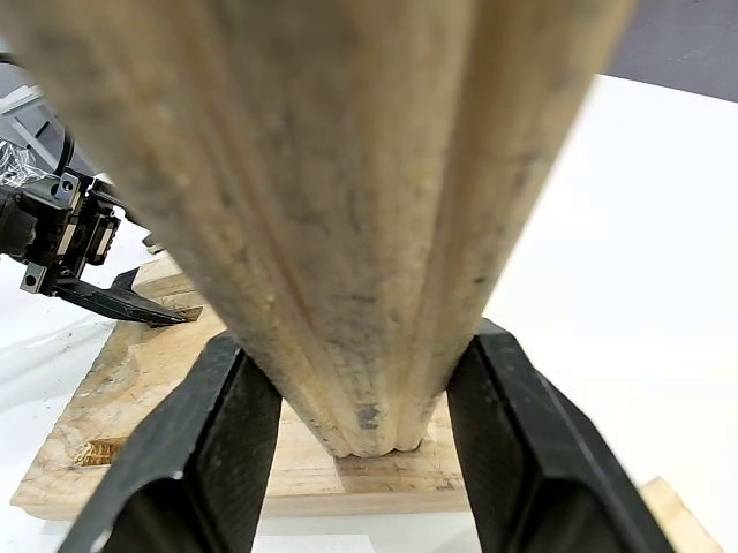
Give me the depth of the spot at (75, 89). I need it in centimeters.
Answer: about 3.3 cm
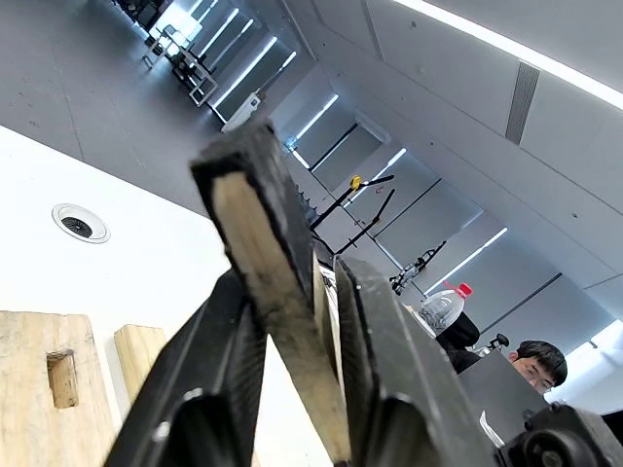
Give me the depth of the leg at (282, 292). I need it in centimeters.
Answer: about 6.6 cm
